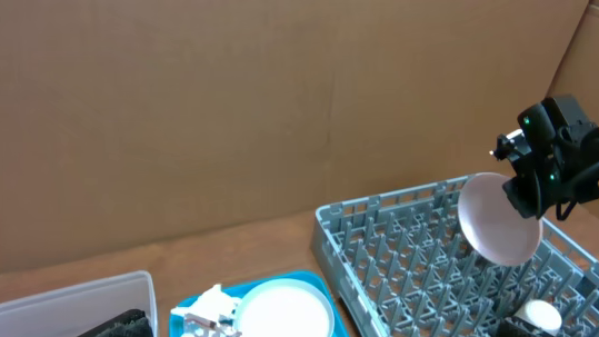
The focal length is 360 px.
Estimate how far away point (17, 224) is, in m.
0.697
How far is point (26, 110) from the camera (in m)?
0.586
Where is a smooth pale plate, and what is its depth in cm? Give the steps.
Location: (283, 320)
Edges: (235, 323), (333, 323)
Size in pixels = 333 − 235 = 98 px
Real size ≈ 18.4 cm
Distance from the camera = focal length × real size ÷ size in pixels = 360 × 18.4 ÷ 98 = 67.6 cm
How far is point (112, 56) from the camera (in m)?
0.580
